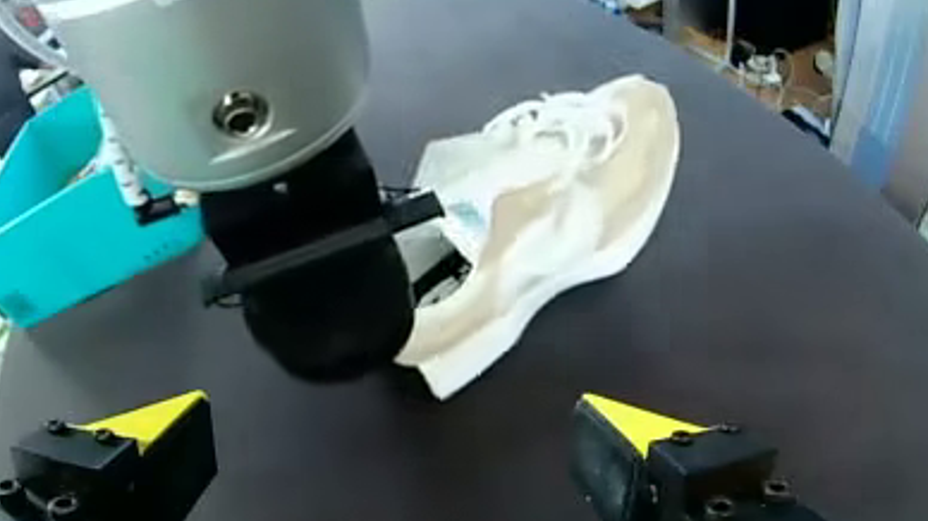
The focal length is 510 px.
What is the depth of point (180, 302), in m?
0.48
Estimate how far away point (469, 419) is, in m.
0.33
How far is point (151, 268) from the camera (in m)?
0.54
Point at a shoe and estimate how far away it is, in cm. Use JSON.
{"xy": [558, 213], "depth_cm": 29.9}
